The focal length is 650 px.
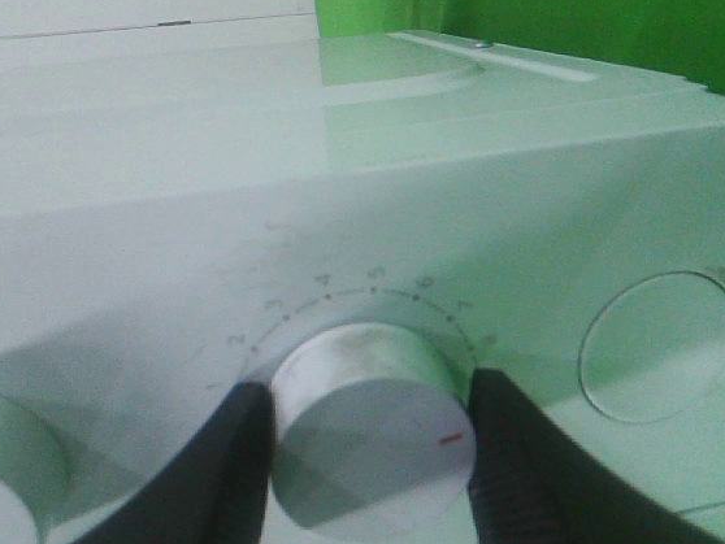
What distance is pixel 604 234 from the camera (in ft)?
0.38

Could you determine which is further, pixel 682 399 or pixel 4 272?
pixel 682 399

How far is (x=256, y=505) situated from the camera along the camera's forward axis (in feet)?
0.35

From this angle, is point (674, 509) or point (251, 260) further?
point (674, 509)

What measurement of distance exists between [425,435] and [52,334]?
0.214 ft

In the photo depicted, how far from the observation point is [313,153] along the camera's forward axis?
11.5 cm

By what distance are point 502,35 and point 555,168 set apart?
193 mm

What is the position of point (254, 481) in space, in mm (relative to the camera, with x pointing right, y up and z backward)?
(-18, -34, -106)

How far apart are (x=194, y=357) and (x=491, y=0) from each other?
0.24 meters

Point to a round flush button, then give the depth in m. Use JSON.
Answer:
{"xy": [659, 344], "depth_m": 0.128}

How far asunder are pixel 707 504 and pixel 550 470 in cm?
8.5

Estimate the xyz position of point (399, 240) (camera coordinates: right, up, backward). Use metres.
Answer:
(0.006, 0.005, -0.112)

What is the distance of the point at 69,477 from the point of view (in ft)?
0.40

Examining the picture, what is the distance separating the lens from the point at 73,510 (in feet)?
0.41

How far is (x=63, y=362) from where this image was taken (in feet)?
0.37

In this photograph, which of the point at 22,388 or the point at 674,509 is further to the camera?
the point at 674,509

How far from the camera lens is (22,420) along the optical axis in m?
0.11

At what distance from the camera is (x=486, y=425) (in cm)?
10.5
